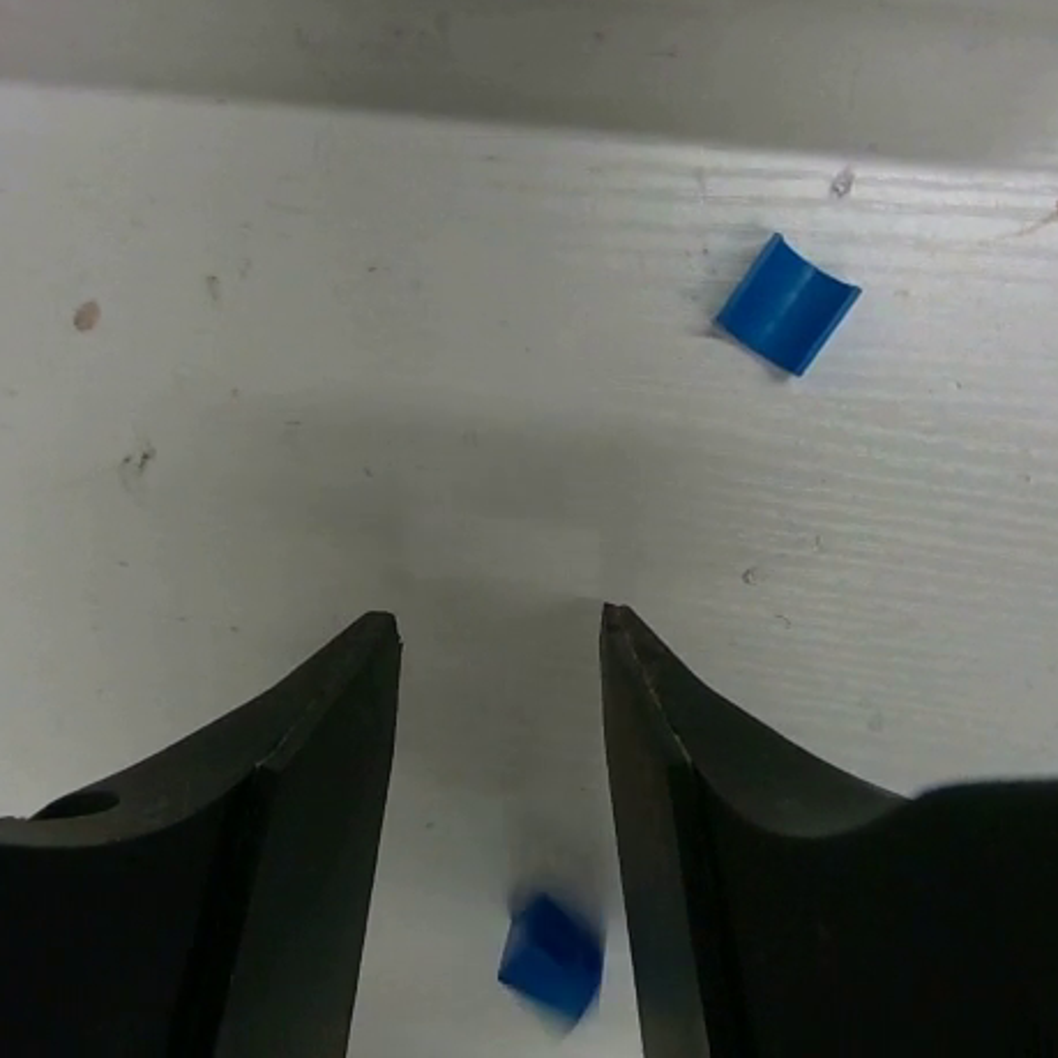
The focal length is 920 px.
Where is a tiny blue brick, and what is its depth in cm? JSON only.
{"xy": [784, 310], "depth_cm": 14.1}
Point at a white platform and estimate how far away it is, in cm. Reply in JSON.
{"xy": [420, 379], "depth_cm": 15.4}
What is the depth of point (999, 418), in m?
0.144
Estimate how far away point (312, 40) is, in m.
0.147
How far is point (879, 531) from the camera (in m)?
0.149
